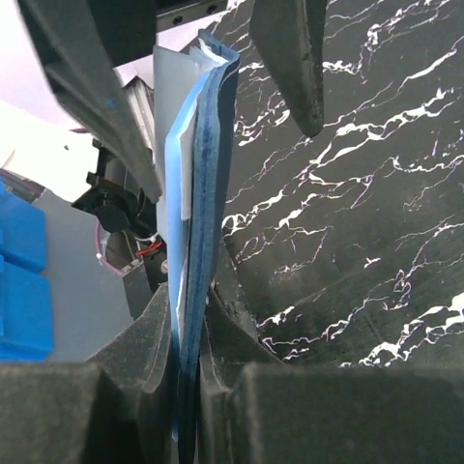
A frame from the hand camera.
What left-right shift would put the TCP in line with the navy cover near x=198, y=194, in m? 0.009 m to the right
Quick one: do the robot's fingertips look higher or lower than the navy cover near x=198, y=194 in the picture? lower
